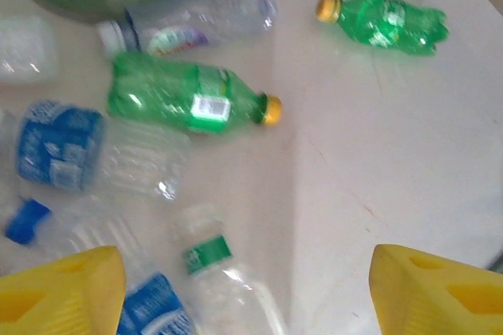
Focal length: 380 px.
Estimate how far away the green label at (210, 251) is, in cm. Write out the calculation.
Actual span ≈ 3.3 cm
Edges: (186, 263), (226, 245)
Span in the image = √((226 - 186)² + (263 - 245)²) = 44 px
Distance = focal length × actual span / span in the image = 380 × 3.3 / 44 = 28.5 cm
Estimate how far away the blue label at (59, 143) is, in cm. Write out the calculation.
Actual span ≈ 5.9 cm
Edges: (50, 184), (69, 105)
Span in the image = √((69 - 50)² + (184 - 105)²) = 81 px
Distance = focal length × actual span / span in the image = 380 × 5.9 / 81 = 27.7 cm
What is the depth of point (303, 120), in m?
0.405
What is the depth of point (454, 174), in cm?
43.5
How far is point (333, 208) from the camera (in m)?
0.373
